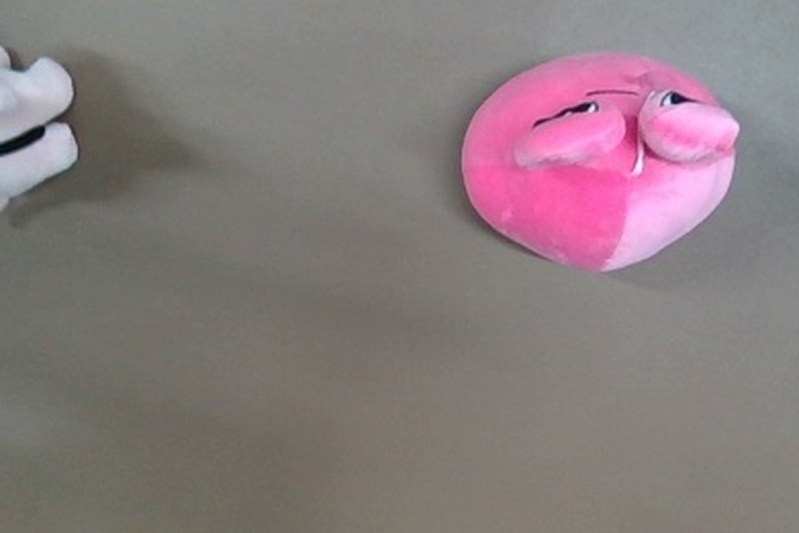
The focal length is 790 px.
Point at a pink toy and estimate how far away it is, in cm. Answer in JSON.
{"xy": [597, 154], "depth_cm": 45.7}
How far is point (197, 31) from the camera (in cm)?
63.0
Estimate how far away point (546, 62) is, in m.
0.568
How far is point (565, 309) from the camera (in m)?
0.664
